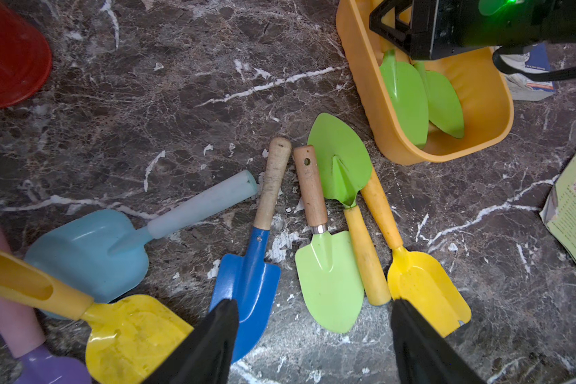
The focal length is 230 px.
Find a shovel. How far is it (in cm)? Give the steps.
Location: (327, 268)
Edge pixels: (296, 148), (343, 333)
Size in the image = √((343 - 296)² + (333 - 148)²) = 191 px
Physical size ≈ 19.1 cm
Distance from the camera = focal length · physical size / size in the image = 230 · 19.1 / 191 = 23.0 cm
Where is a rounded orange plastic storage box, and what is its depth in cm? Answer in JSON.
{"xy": [476, 80], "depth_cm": 29.4}
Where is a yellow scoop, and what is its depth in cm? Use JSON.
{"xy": [138, 330], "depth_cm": 20.9}
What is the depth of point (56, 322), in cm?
19.9
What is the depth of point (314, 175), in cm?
23.8
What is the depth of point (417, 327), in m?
0.078
